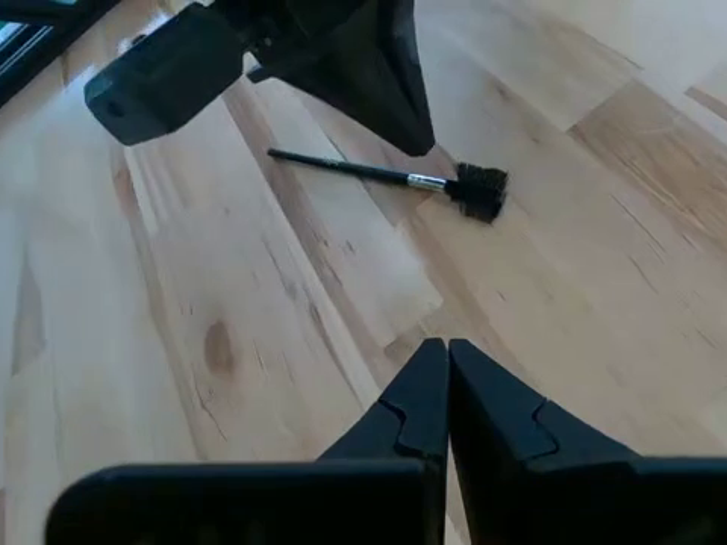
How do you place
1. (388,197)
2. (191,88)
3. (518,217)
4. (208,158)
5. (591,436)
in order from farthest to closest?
(208,158) > (388,197) > (518,217) > (191,88) > (591,436)

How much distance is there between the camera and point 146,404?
0.885 ft

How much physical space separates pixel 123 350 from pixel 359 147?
0.587ft

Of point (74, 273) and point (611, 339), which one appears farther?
point (74, 273)

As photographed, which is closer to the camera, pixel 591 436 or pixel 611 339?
pixel 591 436

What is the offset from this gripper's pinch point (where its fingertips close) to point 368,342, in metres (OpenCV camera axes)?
(-0.017, 0.012, 0.111)

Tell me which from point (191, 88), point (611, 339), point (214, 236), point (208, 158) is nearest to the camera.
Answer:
point (191, 88)

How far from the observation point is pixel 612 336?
17.1 centimetres

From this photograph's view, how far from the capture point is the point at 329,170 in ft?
0.905

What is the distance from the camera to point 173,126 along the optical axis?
145 millimetres

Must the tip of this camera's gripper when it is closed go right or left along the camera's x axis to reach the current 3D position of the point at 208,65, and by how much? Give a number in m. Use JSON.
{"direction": "left", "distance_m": 0.065}

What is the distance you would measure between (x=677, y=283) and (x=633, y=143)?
0.214 ft

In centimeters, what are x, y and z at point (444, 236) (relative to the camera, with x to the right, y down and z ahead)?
(3.7, -1.6, 22.2)

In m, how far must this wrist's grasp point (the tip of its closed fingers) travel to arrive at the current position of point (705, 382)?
0.103

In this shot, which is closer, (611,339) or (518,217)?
(611,339)

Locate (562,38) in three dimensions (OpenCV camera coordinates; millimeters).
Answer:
(98, -116, 235)

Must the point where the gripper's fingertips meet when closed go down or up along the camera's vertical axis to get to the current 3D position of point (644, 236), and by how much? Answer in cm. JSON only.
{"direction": "up", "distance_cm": 3.3}

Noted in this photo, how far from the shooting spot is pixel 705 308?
159 millimetres

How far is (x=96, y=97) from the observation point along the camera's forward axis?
0.145 meters

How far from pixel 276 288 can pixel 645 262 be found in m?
0.172

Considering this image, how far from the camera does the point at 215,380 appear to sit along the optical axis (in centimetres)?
25.3

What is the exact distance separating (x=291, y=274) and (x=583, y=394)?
0.495ft

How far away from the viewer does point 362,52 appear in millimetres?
183

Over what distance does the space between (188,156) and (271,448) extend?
0.703 feet

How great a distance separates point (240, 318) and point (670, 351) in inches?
7.76

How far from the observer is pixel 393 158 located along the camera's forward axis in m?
0.256

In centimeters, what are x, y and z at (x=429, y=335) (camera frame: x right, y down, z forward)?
(2.8, 2.6, 20.6)
